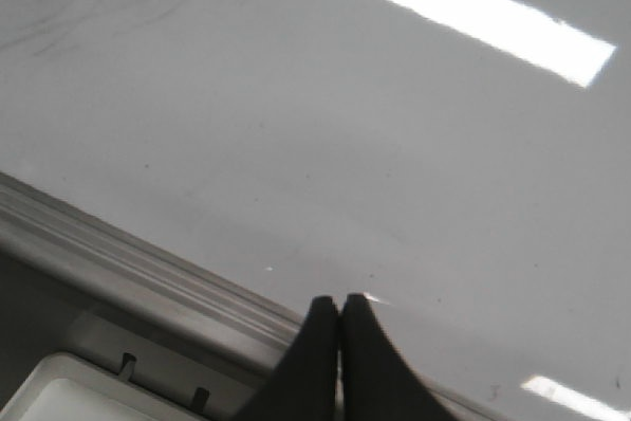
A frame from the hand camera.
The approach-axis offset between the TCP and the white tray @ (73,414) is 11.7 centimeters.
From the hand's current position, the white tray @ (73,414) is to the left.
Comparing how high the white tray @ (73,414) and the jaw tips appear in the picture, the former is lower.
